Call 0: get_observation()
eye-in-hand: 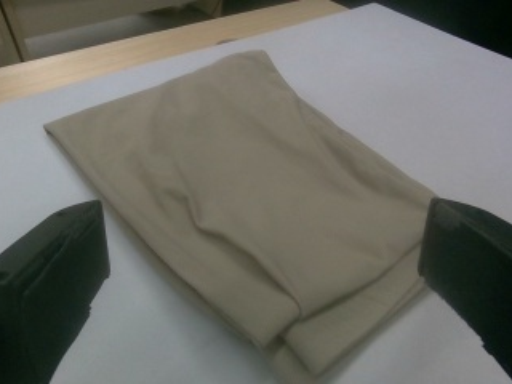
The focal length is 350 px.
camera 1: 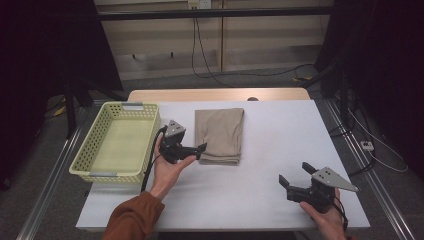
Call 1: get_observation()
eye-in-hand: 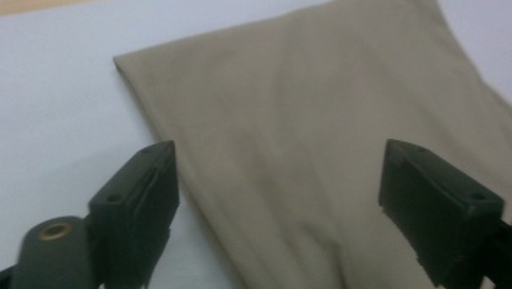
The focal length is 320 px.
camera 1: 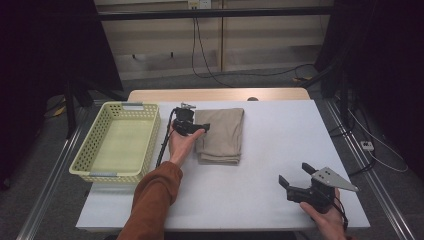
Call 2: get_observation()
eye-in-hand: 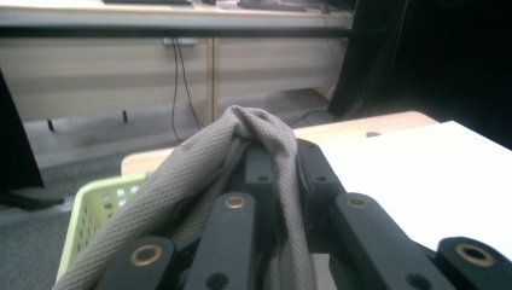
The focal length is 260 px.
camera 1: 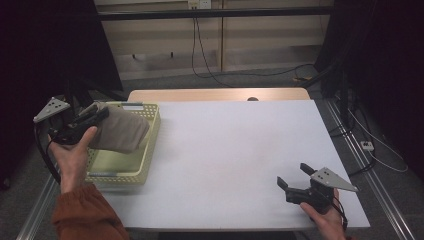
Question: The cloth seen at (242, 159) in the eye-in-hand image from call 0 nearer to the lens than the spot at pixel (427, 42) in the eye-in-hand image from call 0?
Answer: Yes

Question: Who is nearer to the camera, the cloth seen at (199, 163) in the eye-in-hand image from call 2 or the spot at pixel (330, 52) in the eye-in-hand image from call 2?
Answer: The cloth seen at (199, 163) in the eye-in-hand image from call 2 sits closer.

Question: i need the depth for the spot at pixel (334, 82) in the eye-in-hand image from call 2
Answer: About 1922 mm from the camera.

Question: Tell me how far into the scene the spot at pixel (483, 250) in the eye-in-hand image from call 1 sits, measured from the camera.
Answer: That's 68 mm.

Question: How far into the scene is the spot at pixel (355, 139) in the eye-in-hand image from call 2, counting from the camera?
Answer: Depth: 595 mm.

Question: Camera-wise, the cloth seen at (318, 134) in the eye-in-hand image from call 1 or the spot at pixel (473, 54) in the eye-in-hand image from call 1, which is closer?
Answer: The cloth seen at (318, 134) in the eye-in-hand image from call 1, by the look of it.

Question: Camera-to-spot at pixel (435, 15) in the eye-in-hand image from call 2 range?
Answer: That's 1230 mm.

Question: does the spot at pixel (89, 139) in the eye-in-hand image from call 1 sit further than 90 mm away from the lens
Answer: Yes

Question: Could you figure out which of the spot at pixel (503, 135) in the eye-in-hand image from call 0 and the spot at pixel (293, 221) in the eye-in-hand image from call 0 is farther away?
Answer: Probably the spot at pixel (503, 135) in the eye-in-hand image from call 0.

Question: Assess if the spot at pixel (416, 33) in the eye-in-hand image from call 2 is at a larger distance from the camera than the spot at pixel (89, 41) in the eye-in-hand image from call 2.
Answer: Yes

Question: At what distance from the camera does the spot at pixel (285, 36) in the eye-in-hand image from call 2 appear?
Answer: Its depth is about 1170 mm.

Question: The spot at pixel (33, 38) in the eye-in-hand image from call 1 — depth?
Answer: Close to 162 mm.

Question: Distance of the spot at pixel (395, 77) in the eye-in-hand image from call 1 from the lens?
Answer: Looks like 164 mm.

